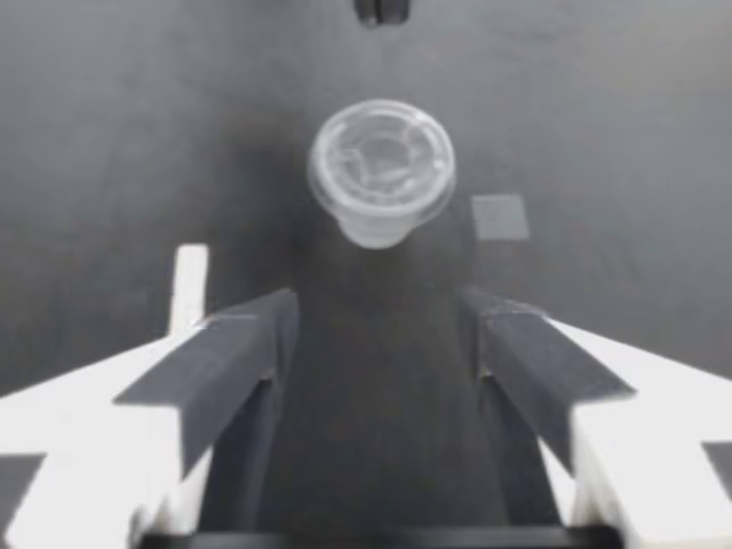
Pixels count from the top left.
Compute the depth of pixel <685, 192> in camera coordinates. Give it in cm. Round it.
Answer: Pixel <685, 192> sits about 26 cm away.
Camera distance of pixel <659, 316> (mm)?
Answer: Pixel <659, 316> sits about 239 mm away.
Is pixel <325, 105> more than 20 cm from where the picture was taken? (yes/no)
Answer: Yes
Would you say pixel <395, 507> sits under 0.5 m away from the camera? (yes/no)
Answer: Yes
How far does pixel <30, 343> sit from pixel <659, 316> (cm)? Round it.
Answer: Roughly 20 cm.
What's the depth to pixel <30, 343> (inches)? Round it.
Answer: 8 in, roughly.
